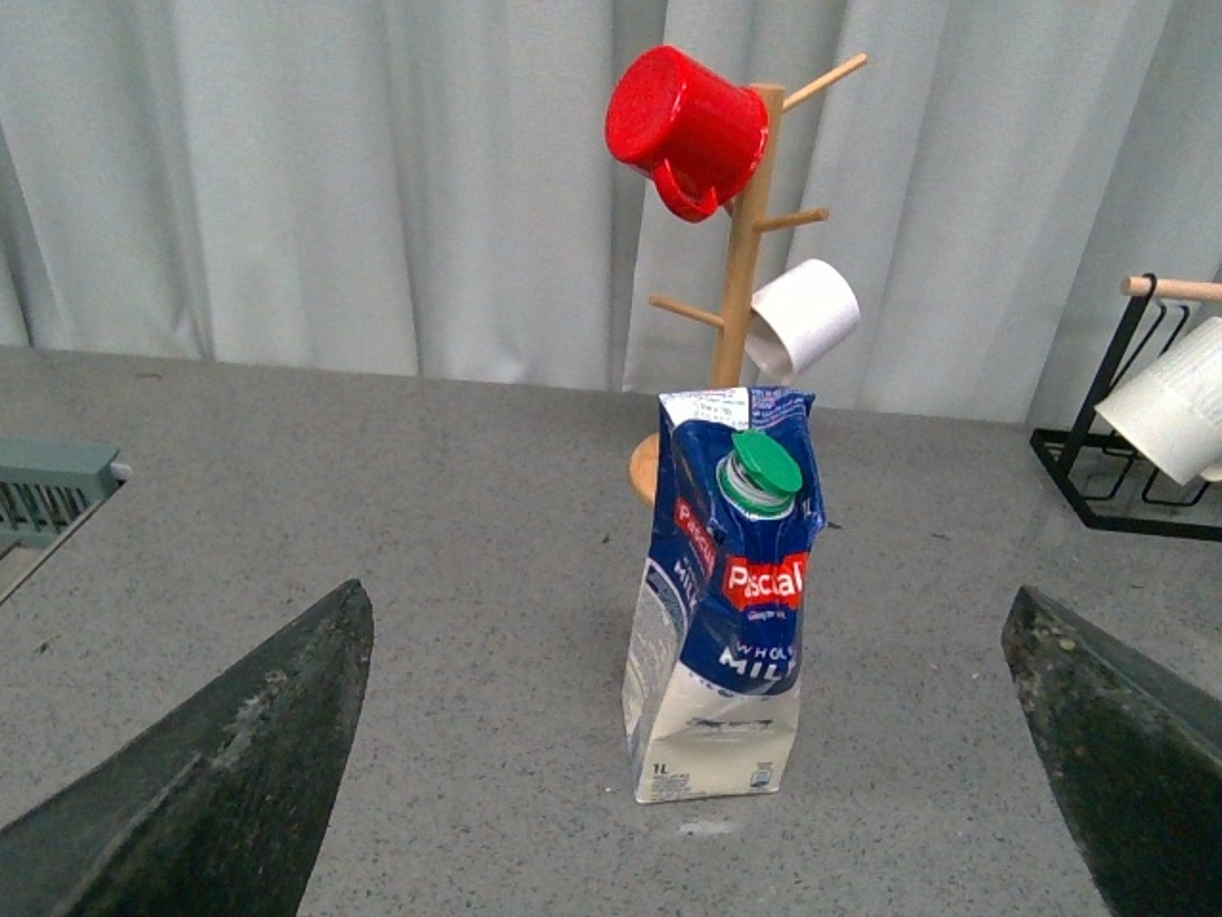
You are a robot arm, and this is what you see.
For my lab report, what is the width of the cup near [690, 128]? Reply in plain English.
roughly 9.4 cm
